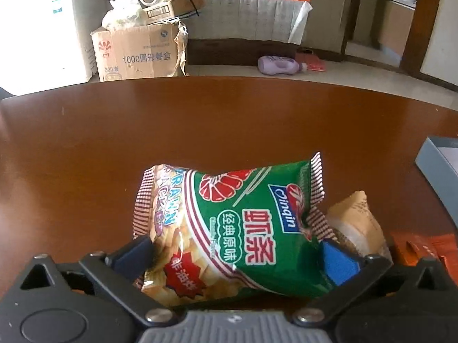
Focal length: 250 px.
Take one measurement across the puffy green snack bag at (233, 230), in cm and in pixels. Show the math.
Actual size ≈ 6.7 cm
Edge pixels: (229, 172), (238, 294)
Size in pixels = √((238 - 229)² + (294 - 172)²) = 122 px
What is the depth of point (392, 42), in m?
2.450
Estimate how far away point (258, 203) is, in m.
0.128
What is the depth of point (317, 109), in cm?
34.3
